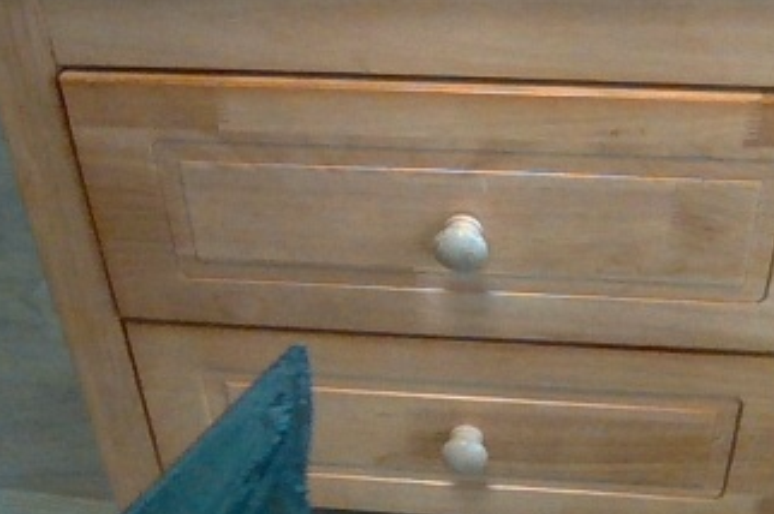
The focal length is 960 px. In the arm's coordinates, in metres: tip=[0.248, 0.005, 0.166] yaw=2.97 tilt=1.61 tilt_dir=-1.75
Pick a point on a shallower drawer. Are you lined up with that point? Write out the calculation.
Shallower drawer: at (460, 438)
Spot straight below the gripper: below the image
Gap right in the image ≈ -0.016 m
Gap up in the image ≈ 0.315 m
Image right, in the arm's axes = (cos(yaw), sin(yaw)) = (cos(2.97), sin(2.97)) = (-0.985, 0.171)
Image up, in the arm's axes = (-sin(yaw), cos(yaw)) = (-0.171, -0.985)
Move = gap right × image right + gap up × image up = -0.016 × (-0.985, 0.171) + 0.315 × (-0.171, -0.985) = (-0.038, -0.313) m
Target = tip + move = (0.248, 0.005) + (-0.038, -0.313) = (0.210, -0.308) m
Length of the move = √((-0.038)² + (-0.313)²) = 0.315 m
Lined up (within 0.02 m)? 0.315 ≥ 0.02, so no
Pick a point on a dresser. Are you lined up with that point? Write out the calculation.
Dresser: at (493, 169)
Spot straight below the gripper: below the image
Gap right in the image ≈ 0.005 m
Gap up in the image ≈ 0.307 m
Image right, in the arm's axes = (cos(yaw), sin(yaw)) = (cos(2.97), sin(2.97)) = (-0.985, 0.171)
Image up, in the arm's axes = (-sin(yaw), cos(yaw)) = (-0.171, -0.985)
Move = gap right × image right + gap up × image up = 0.005 × (-0.985, 0.171) + 0.307 × (-0.171, -0.985) = (-0.057, -0.302) m
Target = tip + move = (0.248, 0.005) + (-0.057, -0.302) = (0.191, -0.297) m
Length of the move = √((-0.057)² + (-0.302)²) = 0.307 m
Lined up (within 0.02 m)? 0.307 ≥ 0.02, so no
